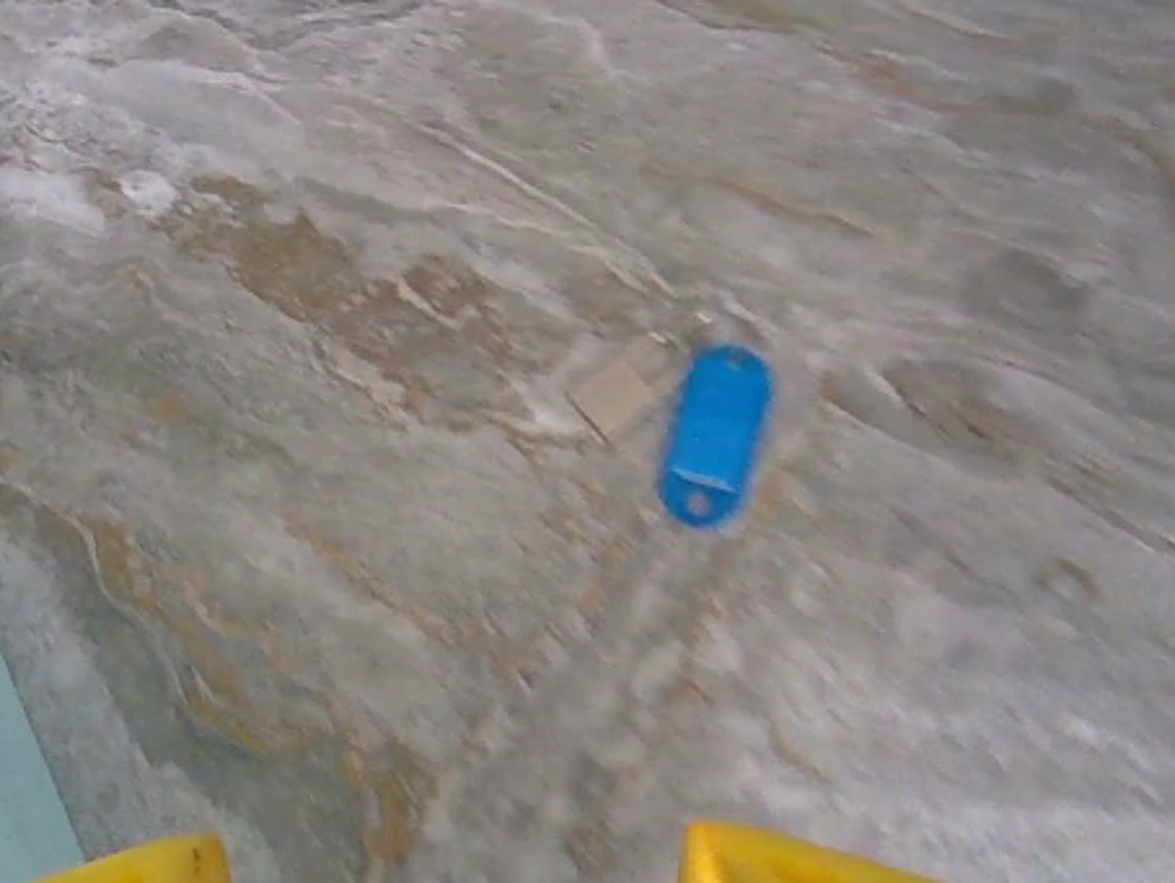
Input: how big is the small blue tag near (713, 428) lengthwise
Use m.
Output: about 0.049 m
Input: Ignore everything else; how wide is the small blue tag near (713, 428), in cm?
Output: about 2.4 cm
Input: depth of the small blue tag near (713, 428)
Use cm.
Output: about 26.3 cm
